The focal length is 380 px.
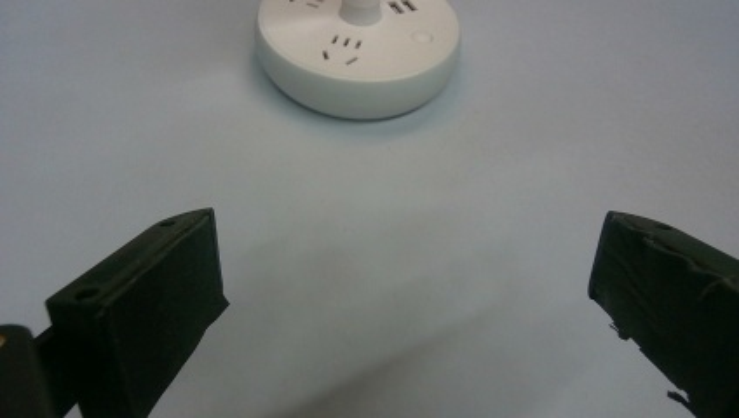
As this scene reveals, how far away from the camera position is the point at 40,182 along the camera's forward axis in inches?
6.95

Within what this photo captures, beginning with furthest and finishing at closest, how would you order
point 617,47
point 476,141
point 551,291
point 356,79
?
point 617,47, point 476,141, point 356,79, point 551,291

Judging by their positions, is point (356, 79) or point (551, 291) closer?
point (551, 291)

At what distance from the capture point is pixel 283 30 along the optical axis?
201 millimetres

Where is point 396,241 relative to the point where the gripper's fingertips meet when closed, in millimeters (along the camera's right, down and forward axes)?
(3, 7, 61)

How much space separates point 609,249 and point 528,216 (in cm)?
10.9

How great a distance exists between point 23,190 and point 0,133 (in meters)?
0.042

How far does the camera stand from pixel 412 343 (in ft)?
0.496

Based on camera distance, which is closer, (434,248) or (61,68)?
(434,248)

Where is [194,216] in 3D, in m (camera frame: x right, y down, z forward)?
(-0.038, 0.002, 0.082)

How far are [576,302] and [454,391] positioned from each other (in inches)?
2.72

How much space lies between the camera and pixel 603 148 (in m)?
0.216

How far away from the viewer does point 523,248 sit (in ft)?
0.583

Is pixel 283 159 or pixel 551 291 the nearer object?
pixel 551 291

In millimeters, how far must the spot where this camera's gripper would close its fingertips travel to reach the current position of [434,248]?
65

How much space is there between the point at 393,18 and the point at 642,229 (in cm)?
18.5

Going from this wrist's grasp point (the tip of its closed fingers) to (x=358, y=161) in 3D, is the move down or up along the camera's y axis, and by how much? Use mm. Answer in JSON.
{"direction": "up", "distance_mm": 33}

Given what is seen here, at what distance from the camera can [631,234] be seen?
0.249 ft

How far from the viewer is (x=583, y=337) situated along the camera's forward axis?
0.158 metres

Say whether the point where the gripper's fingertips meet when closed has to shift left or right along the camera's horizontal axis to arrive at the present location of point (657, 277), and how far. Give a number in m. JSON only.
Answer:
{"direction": "right", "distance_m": 0.044}

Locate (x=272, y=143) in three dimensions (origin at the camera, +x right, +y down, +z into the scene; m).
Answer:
(-0.051, -0.035, 0.199)

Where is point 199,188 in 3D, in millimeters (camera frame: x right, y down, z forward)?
(-82, -10, 181)

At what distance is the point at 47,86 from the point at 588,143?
0.306 m

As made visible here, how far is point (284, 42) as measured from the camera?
0.197 meters

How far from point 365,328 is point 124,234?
0.372 ft

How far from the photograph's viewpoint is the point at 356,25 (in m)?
0.209

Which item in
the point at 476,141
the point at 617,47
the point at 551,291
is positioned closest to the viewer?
the point at 551,291
